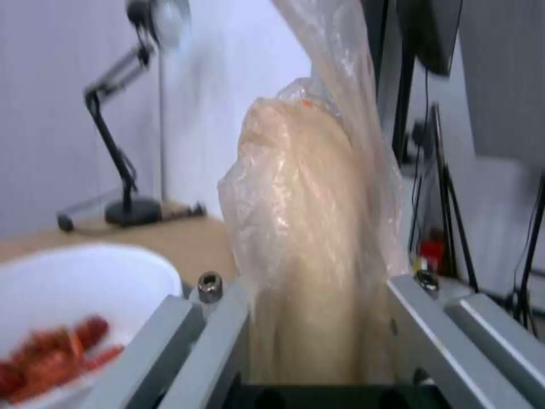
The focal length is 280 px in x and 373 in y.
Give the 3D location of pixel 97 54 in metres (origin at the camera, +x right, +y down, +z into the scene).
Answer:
(-0.602, -0.383, 0.930)

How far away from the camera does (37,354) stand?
317 mm

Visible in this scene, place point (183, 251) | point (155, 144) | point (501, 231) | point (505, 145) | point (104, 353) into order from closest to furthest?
1. point (104, 353)
2. point (183, 251)
3. point (155, 144)
4. point (505, 145)
5. point (501, 231)

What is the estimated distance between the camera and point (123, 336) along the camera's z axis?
0.363m

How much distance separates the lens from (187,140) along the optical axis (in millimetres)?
868

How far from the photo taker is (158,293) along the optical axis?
34.0 cm

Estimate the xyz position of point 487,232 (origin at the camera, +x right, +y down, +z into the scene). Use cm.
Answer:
(173.7, 17.1, 222.2)

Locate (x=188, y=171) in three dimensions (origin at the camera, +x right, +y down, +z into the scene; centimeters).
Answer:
(-27.5, -7.8, 88.3)

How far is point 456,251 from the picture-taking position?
231.3cm

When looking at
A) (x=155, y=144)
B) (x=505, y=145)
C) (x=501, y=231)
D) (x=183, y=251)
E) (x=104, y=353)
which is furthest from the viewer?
(x=501, y=231)

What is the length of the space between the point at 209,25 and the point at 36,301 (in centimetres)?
63.6

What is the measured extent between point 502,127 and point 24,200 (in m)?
2.019

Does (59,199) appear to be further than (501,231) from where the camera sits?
No

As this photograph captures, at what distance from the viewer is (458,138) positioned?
7.383ft

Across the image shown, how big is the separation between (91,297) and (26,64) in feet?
2.867

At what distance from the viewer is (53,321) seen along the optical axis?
0.350 metres

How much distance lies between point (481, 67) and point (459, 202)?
120.8cm

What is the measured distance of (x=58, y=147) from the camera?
0.973 metres

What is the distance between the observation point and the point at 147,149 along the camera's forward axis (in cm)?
91.9

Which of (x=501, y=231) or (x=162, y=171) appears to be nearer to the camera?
(x=162, y=171)

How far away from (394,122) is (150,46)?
929 millimetres

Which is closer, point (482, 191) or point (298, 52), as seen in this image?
point (298, 52)

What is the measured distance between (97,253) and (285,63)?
19.13 inches
